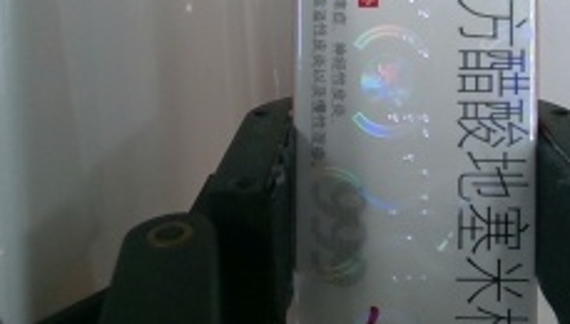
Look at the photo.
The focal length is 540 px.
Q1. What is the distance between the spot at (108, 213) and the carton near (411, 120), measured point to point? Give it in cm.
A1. Roughly 14.1 centimeters

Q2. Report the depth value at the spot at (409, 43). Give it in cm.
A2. Roughly 8.5 centimeters

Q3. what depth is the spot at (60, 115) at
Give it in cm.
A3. Roughly 19.7 centimeters

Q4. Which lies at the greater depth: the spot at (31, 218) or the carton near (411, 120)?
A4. The spot at (31, 218)

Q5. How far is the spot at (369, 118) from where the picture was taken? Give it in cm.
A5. Roughly 8.7 centimeters

